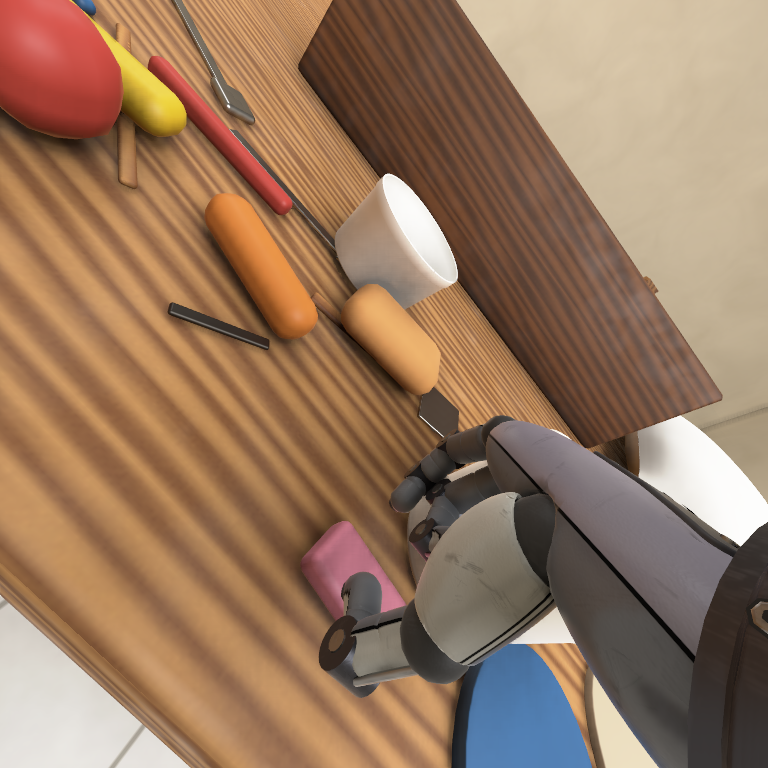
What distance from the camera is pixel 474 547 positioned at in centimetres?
7.3

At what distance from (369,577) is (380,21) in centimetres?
57.2

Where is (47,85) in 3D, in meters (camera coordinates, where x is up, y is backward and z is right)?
(0.112, -0.127, -0.126)

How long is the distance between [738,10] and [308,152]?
305.1 cm

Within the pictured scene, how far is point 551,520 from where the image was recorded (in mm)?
69

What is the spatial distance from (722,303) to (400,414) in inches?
127.92

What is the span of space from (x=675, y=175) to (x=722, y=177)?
0.249 meters

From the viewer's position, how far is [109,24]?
0.731 ft

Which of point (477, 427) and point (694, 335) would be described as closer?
point (477, 427)

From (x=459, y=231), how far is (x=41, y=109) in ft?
1.392

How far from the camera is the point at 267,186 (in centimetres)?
23.9

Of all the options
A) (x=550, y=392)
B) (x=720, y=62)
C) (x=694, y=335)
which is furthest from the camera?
(x=694, y=335)

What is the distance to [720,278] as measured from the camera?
2.330 metres

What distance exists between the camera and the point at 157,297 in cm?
15.1

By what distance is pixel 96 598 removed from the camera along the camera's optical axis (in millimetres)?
94

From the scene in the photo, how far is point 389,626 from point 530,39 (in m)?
3.220

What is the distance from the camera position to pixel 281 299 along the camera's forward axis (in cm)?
17.5

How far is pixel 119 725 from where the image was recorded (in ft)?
1.790

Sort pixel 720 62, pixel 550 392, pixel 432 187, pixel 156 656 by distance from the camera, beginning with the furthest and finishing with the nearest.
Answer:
pixel 720 62 > pixel 550 392 > pixel 432 187 > pixel 156 656

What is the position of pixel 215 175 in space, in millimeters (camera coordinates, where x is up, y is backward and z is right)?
(137, -223, -111)

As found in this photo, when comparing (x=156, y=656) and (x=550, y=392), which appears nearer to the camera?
(x=156, y=656)

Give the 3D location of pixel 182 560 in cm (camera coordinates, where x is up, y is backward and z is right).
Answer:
(-5.8, -11.2, -6.6)
